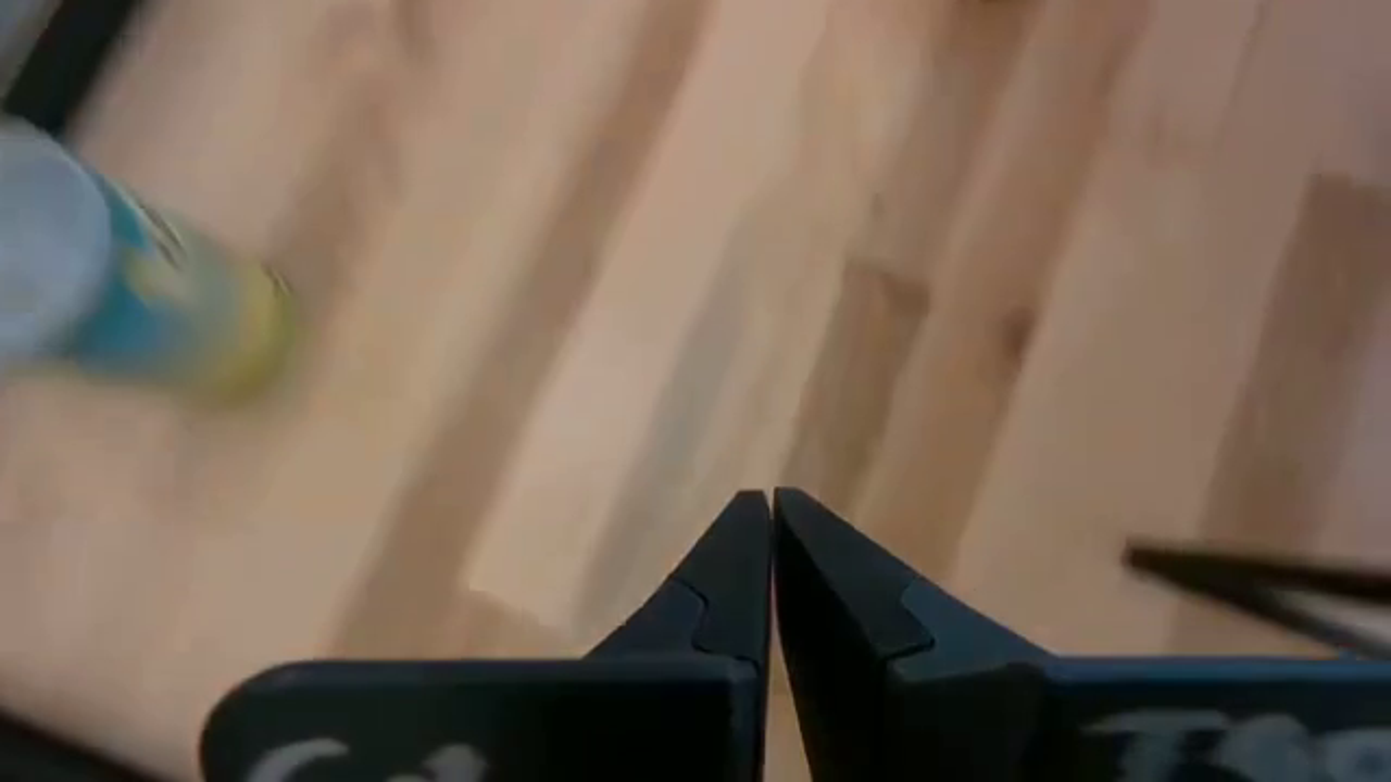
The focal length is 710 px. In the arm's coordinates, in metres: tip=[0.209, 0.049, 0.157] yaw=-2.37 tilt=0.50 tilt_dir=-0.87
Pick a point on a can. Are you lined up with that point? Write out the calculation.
Can: pixel (133, 303)
Going straight down, the gripper lands at: (714, 511)
Offset right in the image ~ -0.178 m
Offset up in the image ~ 0.063 m
Image right, in the arm's axes = (cos(yaw), sin(yaw)) = (cos(-2.37), sin(-2.37)) = (-0.717, -0.697)
Image up, in the arm's axes = (-sin(yaw), cos(yaw)) = (0.697, -0.717)
Move = offset right * image right + offset up * image up = -0.178 * (-0.717, -0.697) + 0.063 * (0.697, -0.717) = (0.172, 0.079) m
Target = tip + move = (0.209, 0.049) + (0.172, 0.079) = (0.381, 0.128) m
Distance to move = sqrt(0.172**2 + 0.079**2) = 0.189 m
Lined up (within 0.02 m)? 0.189 >= 0.02, so no
